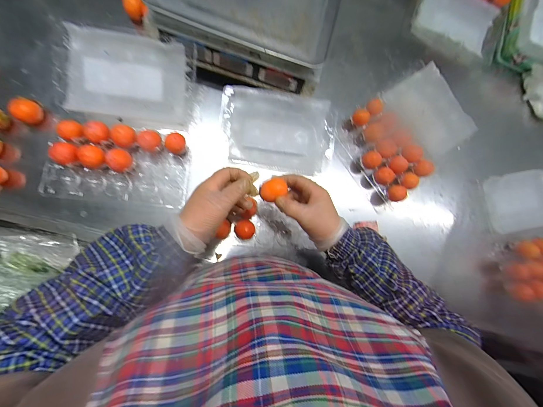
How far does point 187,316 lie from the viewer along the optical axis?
20.0 centimetres

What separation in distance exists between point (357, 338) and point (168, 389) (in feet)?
0.482

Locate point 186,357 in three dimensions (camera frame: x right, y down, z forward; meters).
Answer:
(-0.062, 0.113, 0.167)

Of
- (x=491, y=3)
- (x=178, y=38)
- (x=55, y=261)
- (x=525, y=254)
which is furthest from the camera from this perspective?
(x=491, y=3)

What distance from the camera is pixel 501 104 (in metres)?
0.648

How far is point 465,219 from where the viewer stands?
566mm

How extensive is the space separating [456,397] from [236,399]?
7.18 inches

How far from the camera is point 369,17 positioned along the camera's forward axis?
1.954ft

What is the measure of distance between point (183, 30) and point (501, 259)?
2.762 ft

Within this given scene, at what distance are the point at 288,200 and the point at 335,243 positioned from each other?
94 mm

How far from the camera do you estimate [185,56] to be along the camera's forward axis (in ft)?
1.392

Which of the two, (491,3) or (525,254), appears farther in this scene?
(491,3)

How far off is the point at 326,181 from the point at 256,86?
25.0cm

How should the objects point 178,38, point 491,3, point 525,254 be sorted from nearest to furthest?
point 178,38 < point 525,254 < point 491,3

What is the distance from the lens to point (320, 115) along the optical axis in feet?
1.567

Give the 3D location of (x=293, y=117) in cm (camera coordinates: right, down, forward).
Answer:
(4.6, -17.9, 47.6)

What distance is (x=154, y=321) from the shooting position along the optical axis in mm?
197

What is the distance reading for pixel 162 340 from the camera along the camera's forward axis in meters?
0.178

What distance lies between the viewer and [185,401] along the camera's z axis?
0.467ft

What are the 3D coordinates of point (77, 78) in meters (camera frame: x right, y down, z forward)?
(-0.353, -0.229, 0.417)

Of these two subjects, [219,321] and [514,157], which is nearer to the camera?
[219,321]

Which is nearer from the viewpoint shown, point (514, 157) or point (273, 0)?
point (273, 0)

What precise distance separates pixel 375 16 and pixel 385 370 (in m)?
0.780
